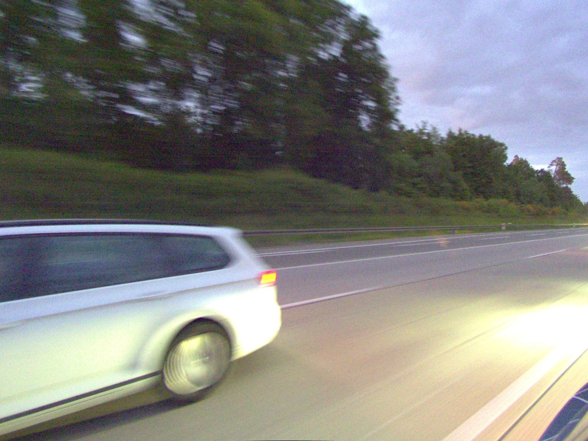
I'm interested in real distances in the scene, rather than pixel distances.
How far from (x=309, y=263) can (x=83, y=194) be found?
13.3 m

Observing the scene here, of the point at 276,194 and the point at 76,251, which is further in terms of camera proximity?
the point at 276,194

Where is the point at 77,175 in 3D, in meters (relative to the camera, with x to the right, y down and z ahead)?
(-11.11, -2.23, 18.63)

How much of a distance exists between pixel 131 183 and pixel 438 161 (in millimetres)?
55678

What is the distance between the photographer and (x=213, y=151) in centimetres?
3058

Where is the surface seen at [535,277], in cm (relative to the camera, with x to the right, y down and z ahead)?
(620, 140, 943)

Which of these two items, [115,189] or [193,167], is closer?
[115,189]

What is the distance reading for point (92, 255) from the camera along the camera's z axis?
106 inches

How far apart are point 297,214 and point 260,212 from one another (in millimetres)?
3677

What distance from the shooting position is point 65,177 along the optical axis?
18252 mm

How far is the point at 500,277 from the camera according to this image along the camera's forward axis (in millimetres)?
9423

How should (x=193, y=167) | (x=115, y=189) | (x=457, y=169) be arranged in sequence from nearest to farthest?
(x=115, y=189)
(x=193, y=167)
(x=457, y=169)

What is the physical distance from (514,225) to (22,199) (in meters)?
60.6

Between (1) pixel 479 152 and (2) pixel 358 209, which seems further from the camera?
(1) pixel 479 152

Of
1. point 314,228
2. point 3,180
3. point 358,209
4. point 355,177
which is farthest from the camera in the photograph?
point 355,177

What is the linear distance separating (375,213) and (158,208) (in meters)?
22.8

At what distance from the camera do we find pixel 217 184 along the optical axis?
24542 mm

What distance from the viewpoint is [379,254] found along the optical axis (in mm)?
15392

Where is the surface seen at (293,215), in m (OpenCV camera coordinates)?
(-0.06, -0.35, 28.14)

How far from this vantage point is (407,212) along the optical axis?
43.0 meters

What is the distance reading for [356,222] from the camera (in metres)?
33.2

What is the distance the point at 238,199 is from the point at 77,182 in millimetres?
9987

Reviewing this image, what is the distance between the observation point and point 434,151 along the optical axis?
74.7 metres
